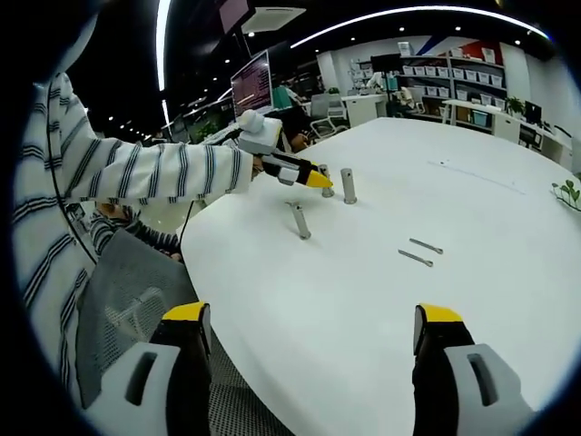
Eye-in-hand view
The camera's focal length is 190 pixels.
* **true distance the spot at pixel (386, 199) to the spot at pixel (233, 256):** 29.1 cm.
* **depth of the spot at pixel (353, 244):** 26.7 cm.
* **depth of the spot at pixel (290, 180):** 33.6 cm.
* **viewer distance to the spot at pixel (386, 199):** 32.9 cm.
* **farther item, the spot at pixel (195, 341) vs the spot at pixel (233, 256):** The spot at pixel (233, 256).
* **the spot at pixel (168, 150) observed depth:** 24.8 cm.
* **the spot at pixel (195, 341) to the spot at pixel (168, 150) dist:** 29.6 cm.
